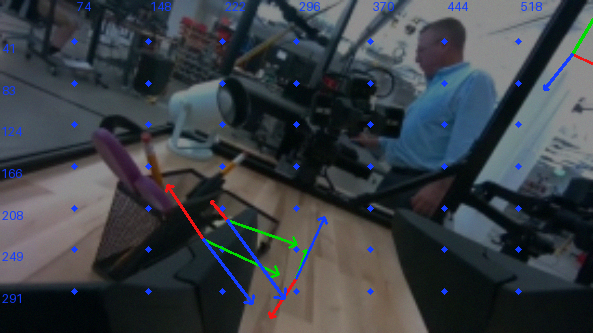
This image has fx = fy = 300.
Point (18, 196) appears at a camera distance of three hundred thirty-two millimetres.
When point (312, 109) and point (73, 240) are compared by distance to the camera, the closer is point (73, 240).
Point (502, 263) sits sixty-six millimetres from the camera.
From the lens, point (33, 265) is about two hundred sixty-two millimetres away.
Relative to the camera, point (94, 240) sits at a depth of three hundred nineteen millimetres.
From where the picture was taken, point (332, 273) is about four hundred fifty-eight millimetres away.
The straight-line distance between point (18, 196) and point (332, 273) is four hundred six millimetres.
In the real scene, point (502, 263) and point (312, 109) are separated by five hundred thirty-one millimetres, point to point.
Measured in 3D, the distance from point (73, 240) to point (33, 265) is forty-five millimetres.
